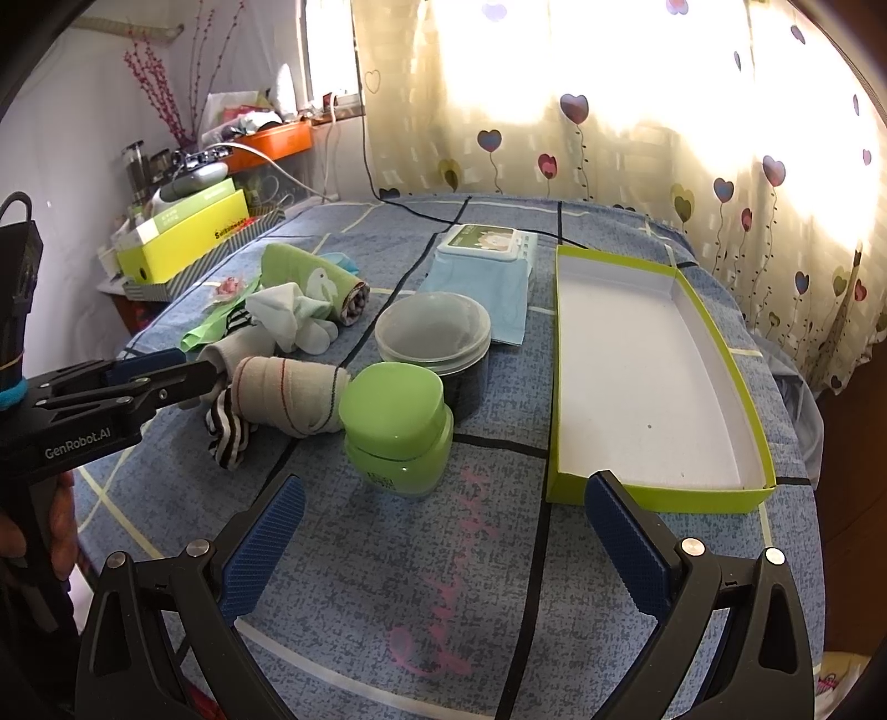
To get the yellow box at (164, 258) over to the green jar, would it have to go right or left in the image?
right
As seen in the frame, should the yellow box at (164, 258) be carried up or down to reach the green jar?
down
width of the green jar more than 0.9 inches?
yep
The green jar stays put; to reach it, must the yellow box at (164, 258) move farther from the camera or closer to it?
closer
